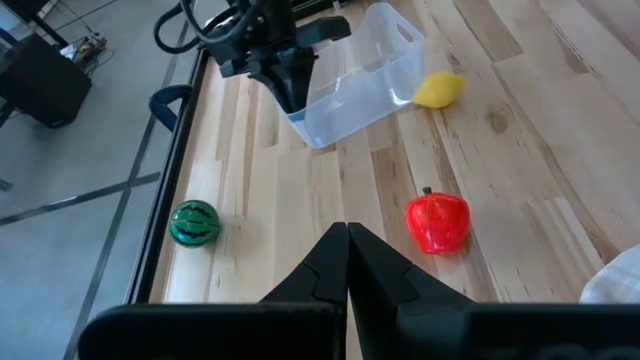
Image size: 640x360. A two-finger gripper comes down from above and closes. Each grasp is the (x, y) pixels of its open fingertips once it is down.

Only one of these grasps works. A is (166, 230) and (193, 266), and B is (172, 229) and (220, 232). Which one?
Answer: B

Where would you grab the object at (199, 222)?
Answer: [[188, 259], [204, 197]]

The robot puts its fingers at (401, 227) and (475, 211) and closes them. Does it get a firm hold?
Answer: Yes

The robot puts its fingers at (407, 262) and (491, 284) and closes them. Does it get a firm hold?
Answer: No

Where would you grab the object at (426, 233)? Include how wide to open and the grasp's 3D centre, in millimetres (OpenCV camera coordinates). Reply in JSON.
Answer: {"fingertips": [[398, 234], [483, 225]], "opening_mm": 79, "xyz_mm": [114, 46, 316]}

